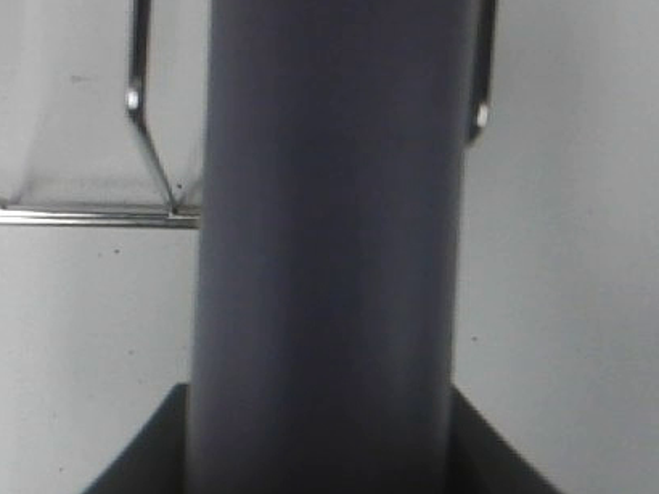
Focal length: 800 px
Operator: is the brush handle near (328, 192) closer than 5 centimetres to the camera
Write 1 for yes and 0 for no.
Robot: 0
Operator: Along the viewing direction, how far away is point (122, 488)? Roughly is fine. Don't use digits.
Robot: nine centimetres
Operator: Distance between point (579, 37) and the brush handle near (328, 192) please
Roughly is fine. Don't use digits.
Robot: fifteen centimetres
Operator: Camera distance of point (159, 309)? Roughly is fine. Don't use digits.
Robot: twenty centimetres
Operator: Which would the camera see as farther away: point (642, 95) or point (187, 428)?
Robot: point (642, 95)
